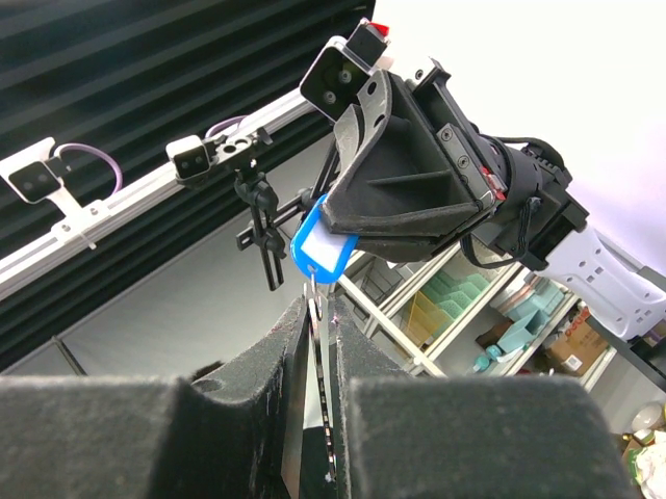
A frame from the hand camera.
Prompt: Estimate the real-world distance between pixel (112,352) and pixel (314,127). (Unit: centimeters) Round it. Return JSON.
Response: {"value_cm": 204}

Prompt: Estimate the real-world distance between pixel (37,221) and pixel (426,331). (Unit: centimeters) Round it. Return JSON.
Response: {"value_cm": 198}

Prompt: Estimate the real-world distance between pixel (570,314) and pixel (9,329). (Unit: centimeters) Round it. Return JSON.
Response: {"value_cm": 304}

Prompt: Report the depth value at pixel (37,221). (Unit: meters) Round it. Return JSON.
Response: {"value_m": 1.93}

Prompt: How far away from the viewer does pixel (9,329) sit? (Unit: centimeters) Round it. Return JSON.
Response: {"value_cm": 218}

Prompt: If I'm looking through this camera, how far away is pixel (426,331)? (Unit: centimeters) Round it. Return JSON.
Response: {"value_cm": 212}

